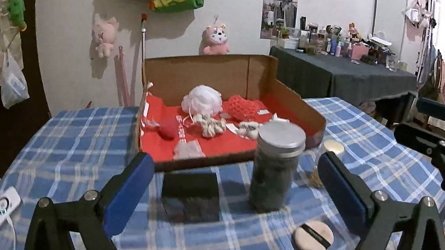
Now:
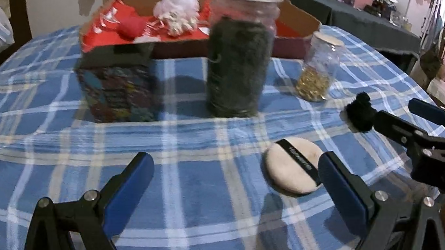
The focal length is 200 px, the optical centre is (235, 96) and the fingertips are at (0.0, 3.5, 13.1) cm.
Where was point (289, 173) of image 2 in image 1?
[309, 245]
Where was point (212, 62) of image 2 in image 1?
[258, 184]
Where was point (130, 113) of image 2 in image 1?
[200, 217]
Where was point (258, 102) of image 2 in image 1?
[285, 199]
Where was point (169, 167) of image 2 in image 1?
out of view
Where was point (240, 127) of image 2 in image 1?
[276, 218]
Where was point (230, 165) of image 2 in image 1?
[273, 244]
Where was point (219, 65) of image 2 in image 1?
[263, 188]
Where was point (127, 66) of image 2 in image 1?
[205, 196]
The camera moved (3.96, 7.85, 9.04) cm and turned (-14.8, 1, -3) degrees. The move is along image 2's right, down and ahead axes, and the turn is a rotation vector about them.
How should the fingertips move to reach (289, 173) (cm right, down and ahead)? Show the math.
Same point in image 1: (309, 245)
Lens distortion: too large to triangulate
Estimated depth ≈ 14.0 cm
Right of the camera ≈ 4.1 cm
Down from the camera ≈ 5.9 cm
Offset = (right, down, depth) - fingertips = (4.1, 5.9, 14.0) - (0.0, 3.5, 13.1) = (4.1, 2.4, 0.9) cm
Between the fingers? no
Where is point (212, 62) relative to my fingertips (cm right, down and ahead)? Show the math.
Same point in image 1: (258, 184)
Lens distortion: too large to triangulate
Estimated depth ≈ 16.7 cm
Right of the camera = (x - centre x) * depth / focal length = (212 - 235) * 16.7 / 200 = -1.9 cm
Down from the camera = (y - centre y) * depth / focal length = (62 - 96) * 16.7 / 200 = -2.8 cm
Offset = (right, down, depth) - fingertips = (-1.9, -2.8, 16.7) - (0.0, 3.5, 13.1) = (-1.9, -6.3, 3.6) cm
Between the fingers? no
